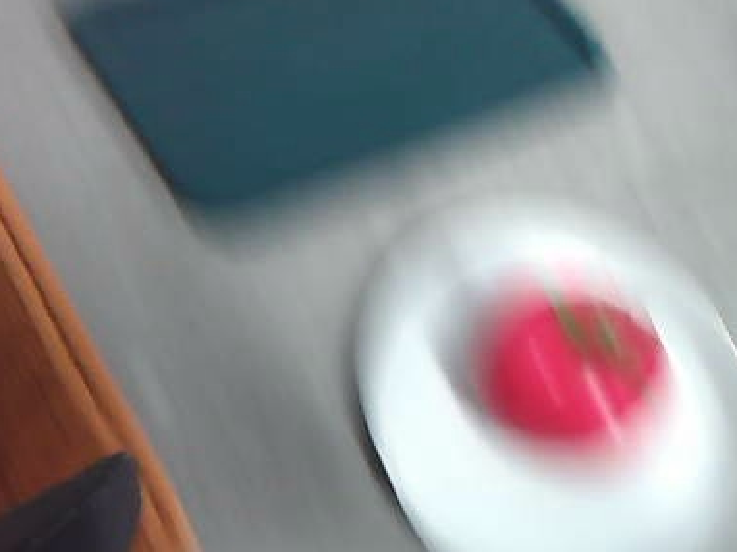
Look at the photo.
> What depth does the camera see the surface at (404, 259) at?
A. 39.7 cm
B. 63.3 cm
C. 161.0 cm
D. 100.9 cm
A
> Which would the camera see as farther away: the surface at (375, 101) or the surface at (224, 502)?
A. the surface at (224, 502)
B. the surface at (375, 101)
B
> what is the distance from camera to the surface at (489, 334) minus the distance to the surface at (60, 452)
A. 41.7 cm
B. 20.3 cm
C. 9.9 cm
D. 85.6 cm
C
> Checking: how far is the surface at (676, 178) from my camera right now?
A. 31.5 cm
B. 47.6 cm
B
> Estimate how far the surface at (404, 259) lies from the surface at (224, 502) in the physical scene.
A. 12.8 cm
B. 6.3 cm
A
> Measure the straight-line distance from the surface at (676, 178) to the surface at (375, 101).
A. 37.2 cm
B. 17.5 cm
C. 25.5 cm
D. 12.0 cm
B
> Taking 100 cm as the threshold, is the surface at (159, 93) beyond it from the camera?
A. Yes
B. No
B
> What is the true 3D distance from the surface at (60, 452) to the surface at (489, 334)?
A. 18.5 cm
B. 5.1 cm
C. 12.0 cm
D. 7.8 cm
A
